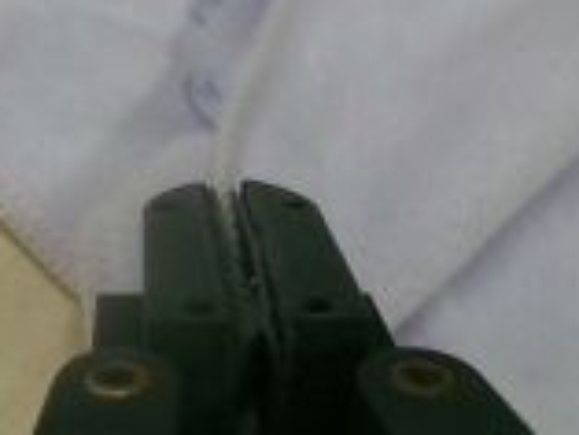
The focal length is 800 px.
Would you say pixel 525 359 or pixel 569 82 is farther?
pixel 569 82

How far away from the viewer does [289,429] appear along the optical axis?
79 mm

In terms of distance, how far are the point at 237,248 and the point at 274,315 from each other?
2.6 cm

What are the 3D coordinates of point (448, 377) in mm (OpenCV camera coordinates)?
(13, 14, 75)

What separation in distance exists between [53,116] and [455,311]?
0.08 metres

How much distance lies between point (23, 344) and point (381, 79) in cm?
8.8

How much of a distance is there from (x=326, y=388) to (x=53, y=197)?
75 millimetres

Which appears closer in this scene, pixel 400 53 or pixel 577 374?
pixel 577 374

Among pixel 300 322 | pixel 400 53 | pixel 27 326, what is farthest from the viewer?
pixel 400 53

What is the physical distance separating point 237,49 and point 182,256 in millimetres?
84

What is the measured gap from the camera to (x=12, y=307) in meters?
0.13

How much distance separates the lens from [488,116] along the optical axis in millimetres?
163

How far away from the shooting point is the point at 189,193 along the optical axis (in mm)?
111

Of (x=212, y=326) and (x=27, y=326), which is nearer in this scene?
(x=212, y=326)

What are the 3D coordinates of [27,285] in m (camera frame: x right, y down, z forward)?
(-0.044, 0.012, 0.131)

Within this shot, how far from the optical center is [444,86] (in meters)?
0.17

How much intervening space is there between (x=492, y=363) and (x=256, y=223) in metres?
0.05

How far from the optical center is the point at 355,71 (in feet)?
0.54

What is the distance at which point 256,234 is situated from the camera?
9.6 cm

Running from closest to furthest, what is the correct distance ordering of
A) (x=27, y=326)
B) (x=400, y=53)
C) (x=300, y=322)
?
(x=300, y=322) < (x=27, y=326) < (x=400, y=53)

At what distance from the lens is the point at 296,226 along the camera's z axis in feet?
0.32

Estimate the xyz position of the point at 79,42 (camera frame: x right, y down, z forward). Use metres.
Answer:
(-0.042, -0.035, 0.156)

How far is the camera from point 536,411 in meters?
0.13
